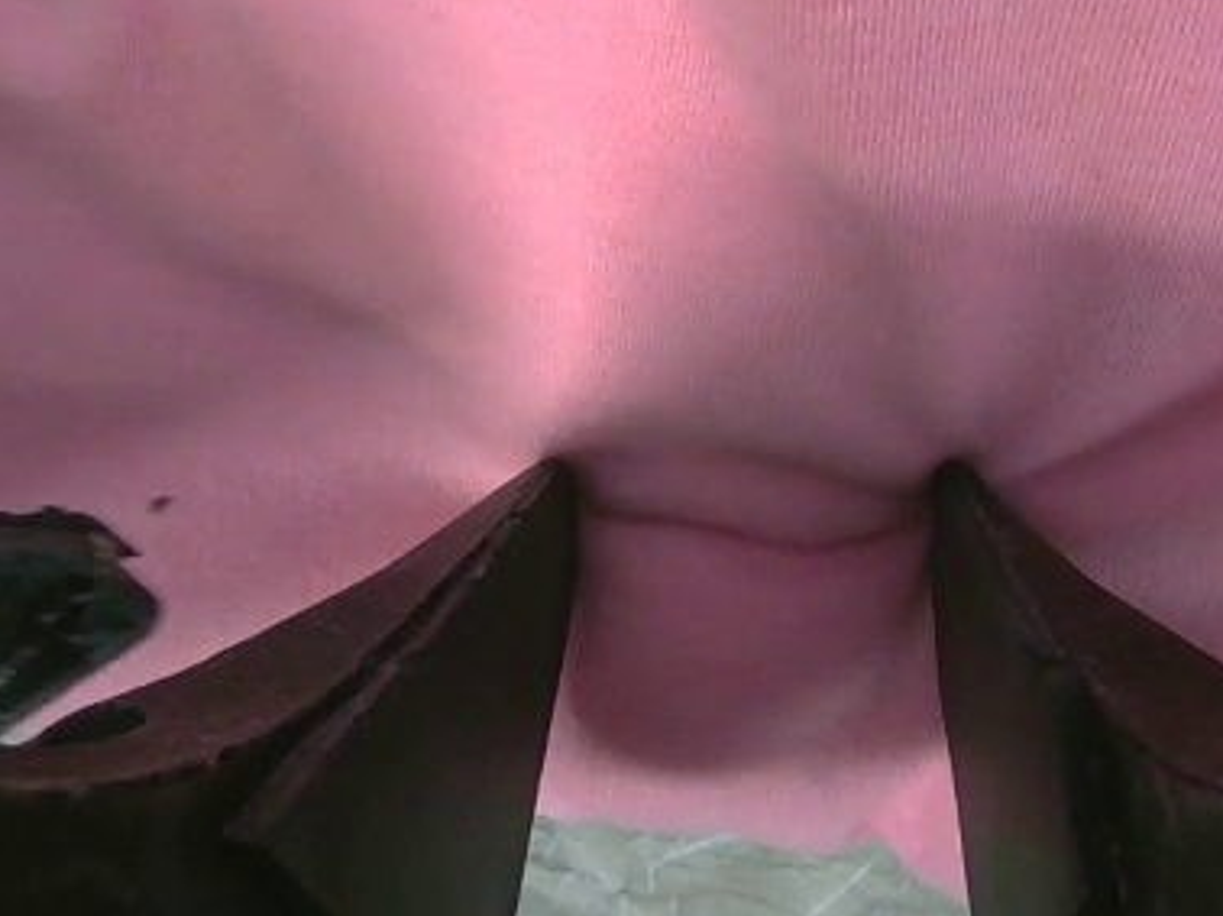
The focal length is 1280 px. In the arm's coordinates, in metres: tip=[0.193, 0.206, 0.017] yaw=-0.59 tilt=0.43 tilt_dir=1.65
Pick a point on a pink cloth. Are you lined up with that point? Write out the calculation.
Pink cloth: pixel (1172, 50)
Where the gripper would land: (746, 500)
Gap right in the picture ≈ 0.041 m
Gap up in the picture ≈ 0.057 m
Picture right, in the arm's axes = (cos(yaw), sin(yaw)) = (cos(-0.59), sin(-0.59)) = (0.831, -0.556)
Picture up, in the arm's axes = (-sin(yaw), cos(yaw)) = (0.556, 0.831)
Move = gap right × picture right + gap up × picture up = 0.041 × (0.831, -0.556) + 0.057 × (0.556, 0.831) = (0.066, 0.025) m
Goal = tip + move = (0.193, 0.206) + (0.066, 0.025) = (0.259, 0.231) m
Distance to move = √(0.066² + 0.025²) = 0.071 m
Lined up (within 0.02 m)? 0.071 ≥ 0.02, so no
